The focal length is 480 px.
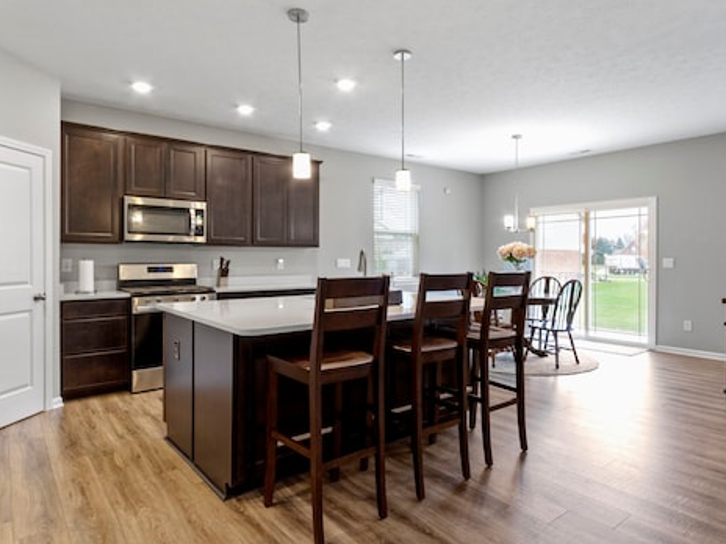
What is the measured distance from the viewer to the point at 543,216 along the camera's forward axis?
725cm

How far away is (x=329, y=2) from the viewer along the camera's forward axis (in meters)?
2.70

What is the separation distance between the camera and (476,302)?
344 cm

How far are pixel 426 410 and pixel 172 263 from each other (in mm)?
3276

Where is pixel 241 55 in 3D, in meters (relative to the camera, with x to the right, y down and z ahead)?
(-0.88, -1.58, 3.47)

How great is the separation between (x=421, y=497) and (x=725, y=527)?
1.36 metres

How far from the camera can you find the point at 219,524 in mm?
2240

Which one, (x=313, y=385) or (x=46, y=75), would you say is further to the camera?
(x=46, y=75)

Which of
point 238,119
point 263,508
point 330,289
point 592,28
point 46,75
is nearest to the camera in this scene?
point 330,289

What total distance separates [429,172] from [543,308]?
3.14 m

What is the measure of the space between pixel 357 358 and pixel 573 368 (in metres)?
3.67

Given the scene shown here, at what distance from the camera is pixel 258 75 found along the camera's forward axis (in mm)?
3865

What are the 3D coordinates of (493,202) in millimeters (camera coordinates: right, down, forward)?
(2259, -1203, 8015)

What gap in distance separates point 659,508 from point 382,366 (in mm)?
1505

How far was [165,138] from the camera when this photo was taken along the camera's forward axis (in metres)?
4.79

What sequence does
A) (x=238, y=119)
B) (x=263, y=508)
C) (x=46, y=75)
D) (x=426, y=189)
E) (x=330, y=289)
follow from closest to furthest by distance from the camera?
(x=330, y=289), (x=263, y=508), (x=46, y=75), (x=238, y=119), (x=426, y=189)

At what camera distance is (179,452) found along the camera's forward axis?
3044 millimetres

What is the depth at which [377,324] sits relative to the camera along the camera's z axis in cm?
220

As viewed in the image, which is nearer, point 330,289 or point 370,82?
point 330,289

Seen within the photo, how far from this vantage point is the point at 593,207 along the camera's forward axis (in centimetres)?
656

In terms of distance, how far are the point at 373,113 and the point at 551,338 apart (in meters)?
4.15

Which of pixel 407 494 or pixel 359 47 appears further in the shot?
pixel 359 47

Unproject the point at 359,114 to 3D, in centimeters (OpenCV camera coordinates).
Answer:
(-3, -163, 487)
